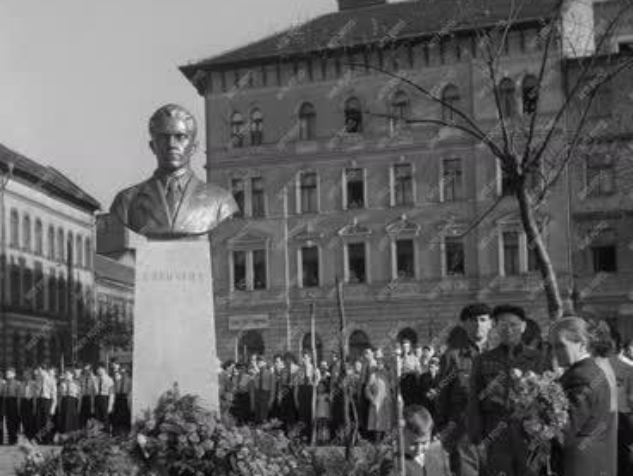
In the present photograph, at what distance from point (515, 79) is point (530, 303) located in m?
9.06

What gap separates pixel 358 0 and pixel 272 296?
1429 centimetres

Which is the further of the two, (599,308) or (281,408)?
(599,308)

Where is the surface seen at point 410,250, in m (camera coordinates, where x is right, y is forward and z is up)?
(3.98, 58.15, -0.52)

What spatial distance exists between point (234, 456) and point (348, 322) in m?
48.6

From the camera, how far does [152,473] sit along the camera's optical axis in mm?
10078

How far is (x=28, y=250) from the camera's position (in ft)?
252

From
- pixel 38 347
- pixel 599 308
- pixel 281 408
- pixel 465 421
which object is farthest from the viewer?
pixel 38 347

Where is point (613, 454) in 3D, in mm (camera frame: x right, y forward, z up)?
(1615, 7455, -1181)

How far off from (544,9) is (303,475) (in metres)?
42.4

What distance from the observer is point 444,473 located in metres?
7.74

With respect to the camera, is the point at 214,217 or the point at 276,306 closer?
the point at 214,217

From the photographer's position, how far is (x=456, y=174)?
189 feet

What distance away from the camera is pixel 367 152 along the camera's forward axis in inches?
2316

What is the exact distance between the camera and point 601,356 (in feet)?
30.5

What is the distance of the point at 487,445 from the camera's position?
34.3 ft

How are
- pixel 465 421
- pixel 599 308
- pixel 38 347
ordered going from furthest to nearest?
pixel 38 347, pixel 599 308, pixel 465 421

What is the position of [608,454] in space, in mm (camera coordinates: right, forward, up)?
(1586, 7454, -1181)

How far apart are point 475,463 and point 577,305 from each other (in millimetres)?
40551

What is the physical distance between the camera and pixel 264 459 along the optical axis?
9.88 m

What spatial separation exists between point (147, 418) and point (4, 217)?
213 ft

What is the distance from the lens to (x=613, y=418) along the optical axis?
753 centimetres

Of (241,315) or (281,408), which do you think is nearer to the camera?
(281,408)
